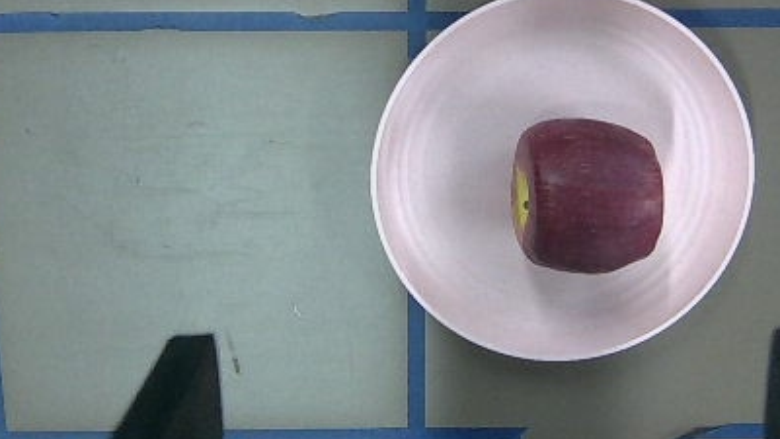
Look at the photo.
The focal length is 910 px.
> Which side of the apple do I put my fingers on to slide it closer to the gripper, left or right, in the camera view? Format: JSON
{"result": "right"}
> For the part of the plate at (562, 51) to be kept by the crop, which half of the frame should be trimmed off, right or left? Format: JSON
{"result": "left"}
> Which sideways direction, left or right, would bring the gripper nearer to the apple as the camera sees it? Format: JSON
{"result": "right"}
